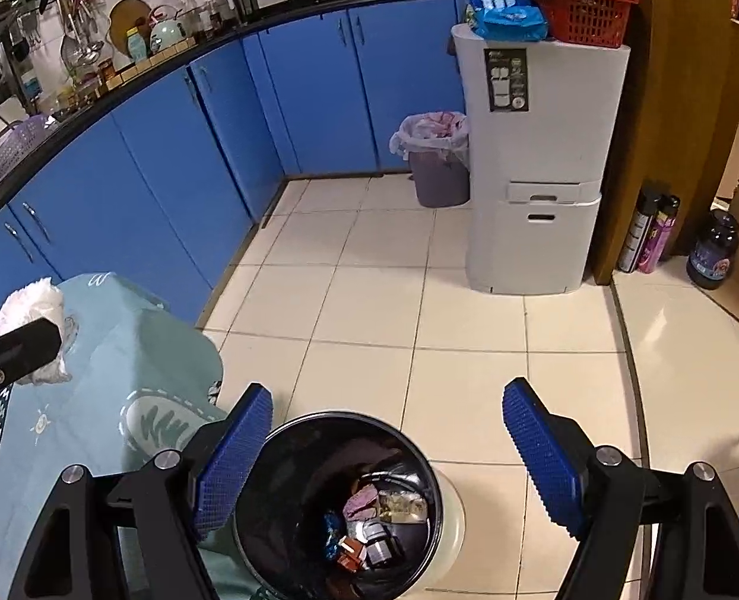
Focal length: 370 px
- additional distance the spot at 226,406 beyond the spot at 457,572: 0.356 metres
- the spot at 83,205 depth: 0.654 metres
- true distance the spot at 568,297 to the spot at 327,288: 0.739 metres
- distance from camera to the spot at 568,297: 0.951 metres
